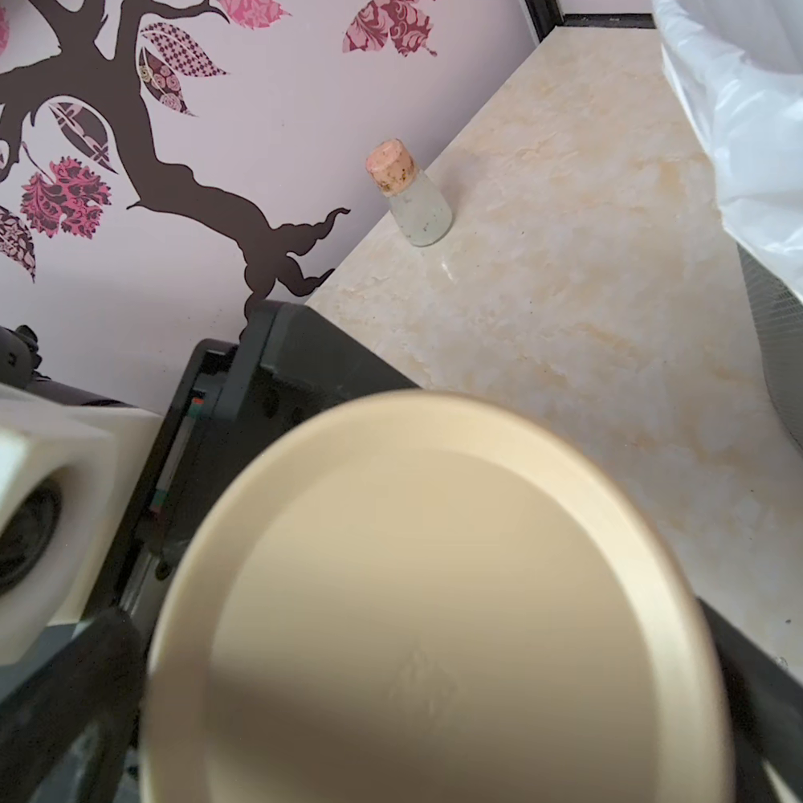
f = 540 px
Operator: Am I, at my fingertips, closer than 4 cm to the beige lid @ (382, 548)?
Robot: Yep
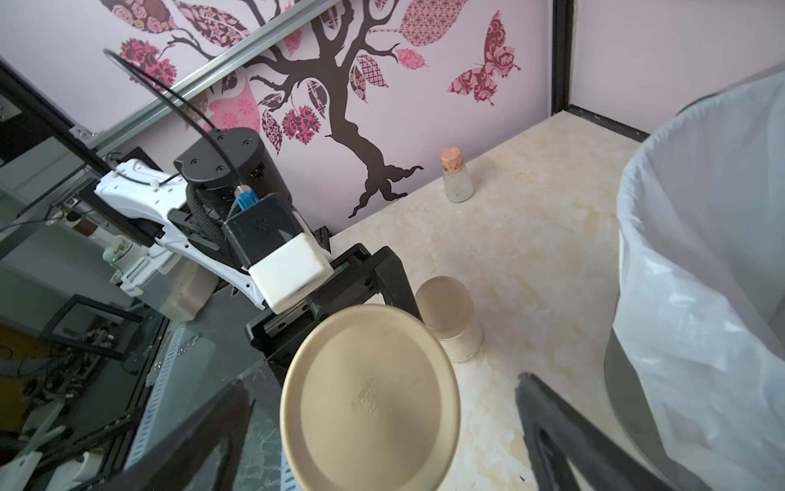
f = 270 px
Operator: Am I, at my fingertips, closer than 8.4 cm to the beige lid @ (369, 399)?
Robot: Yep
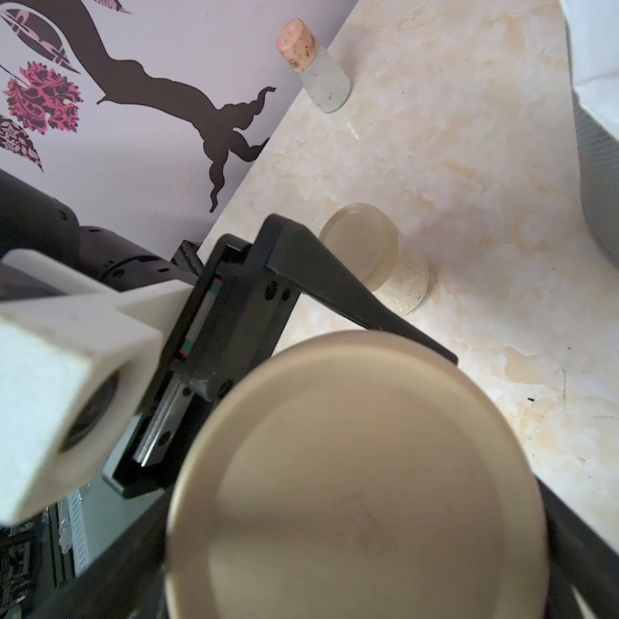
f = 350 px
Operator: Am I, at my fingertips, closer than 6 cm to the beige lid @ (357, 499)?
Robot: Yep
